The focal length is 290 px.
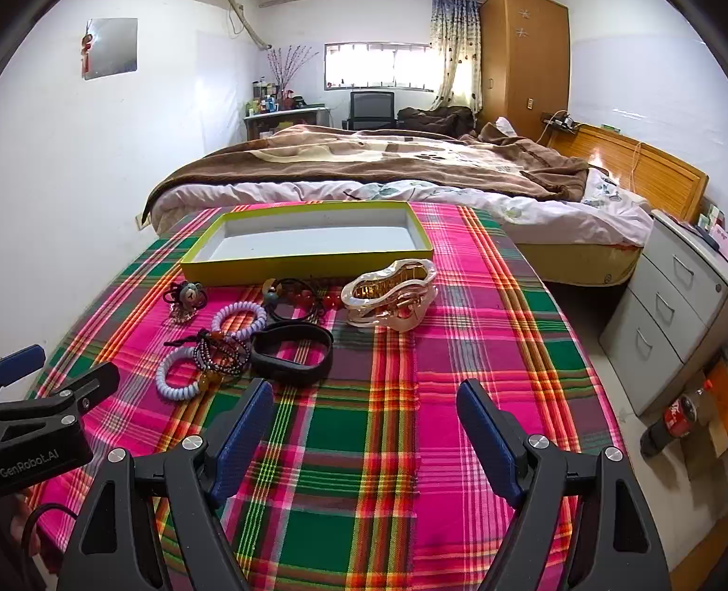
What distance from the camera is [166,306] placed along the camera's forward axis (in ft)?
0.887

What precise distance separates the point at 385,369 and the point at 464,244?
0.781ft

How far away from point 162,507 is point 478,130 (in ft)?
9.829

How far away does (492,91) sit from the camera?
183.7 centimetres

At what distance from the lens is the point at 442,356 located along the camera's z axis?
221 millimetres

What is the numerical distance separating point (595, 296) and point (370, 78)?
9.009ft

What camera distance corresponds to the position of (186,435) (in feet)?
0.516

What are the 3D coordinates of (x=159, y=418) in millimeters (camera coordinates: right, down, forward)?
(-155, 91, 163)

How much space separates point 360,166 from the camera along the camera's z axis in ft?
2.976

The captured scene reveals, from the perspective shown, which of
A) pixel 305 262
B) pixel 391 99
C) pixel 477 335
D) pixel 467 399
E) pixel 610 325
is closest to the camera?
pixel 467 399

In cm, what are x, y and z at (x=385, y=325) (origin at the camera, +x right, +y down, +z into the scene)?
(1.8, 2.5, 24.0)

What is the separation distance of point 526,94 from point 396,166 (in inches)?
65.06

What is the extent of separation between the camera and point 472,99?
2.179 m

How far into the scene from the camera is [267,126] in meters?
2.361

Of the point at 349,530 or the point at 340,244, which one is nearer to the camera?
the point at 349,530

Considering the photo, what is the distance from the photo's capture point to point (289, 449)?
0.158 m

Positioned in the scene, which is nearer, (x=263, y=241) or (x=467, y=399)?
(x=467, y=399)

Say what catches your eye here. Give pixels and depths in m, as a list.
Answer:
- bed (365,161): 0.979 m
